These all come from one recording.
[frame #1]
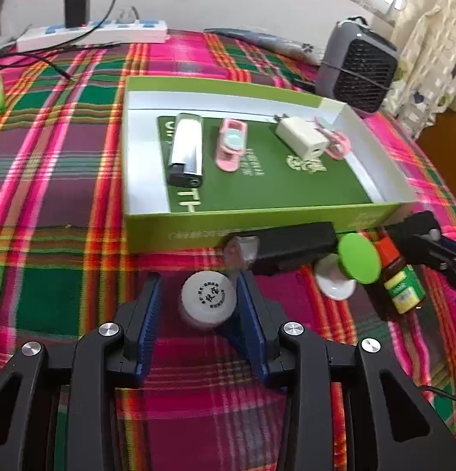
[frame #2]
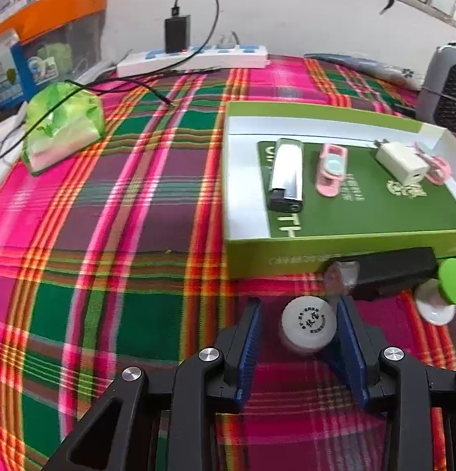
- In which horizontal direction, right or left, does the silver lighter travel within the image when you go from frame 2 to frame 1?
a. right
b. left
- b.
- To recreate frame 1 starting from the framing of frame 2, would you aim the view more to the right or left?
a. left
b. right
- b.
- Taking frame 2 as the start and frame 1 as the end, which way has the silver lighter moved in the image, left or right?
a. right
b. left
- b.
